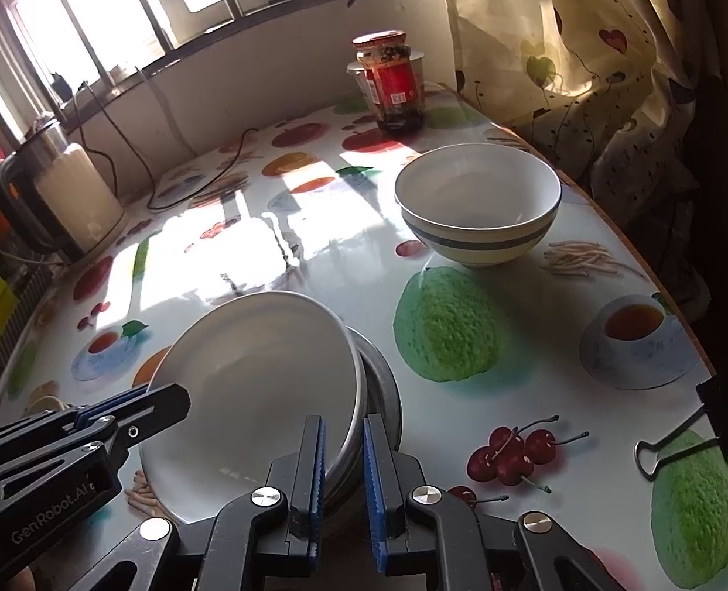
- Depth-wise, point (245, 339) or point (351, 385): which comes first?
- Point (351, 385).
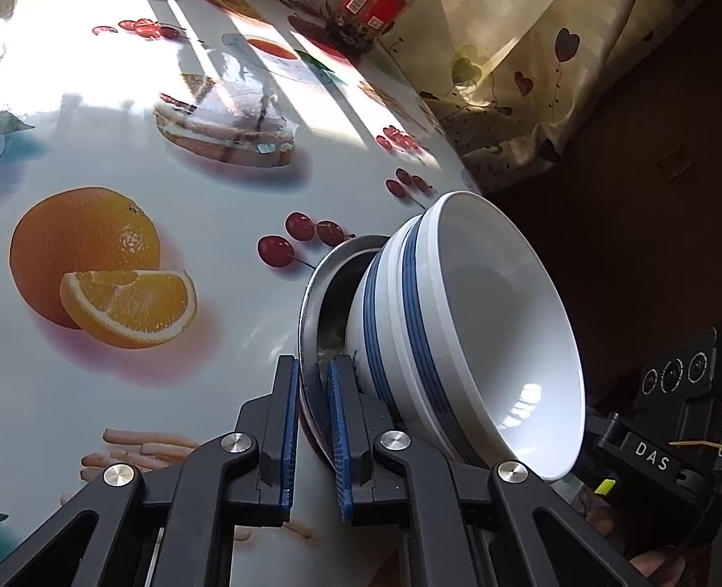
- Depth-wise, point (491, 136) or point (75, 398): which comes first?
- Point (75, 398).
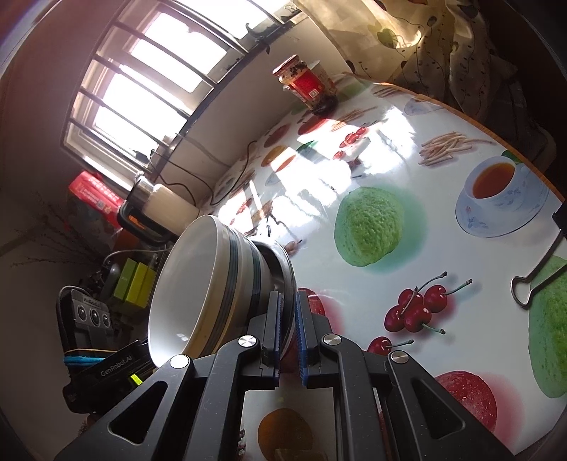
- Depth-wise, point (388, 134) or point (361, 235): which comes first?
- Point (361, 235).
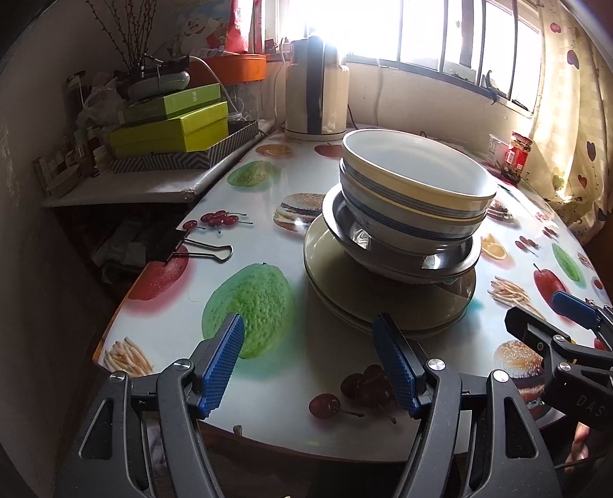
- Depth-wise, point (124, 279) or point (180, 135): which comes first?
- Point (180, 135).
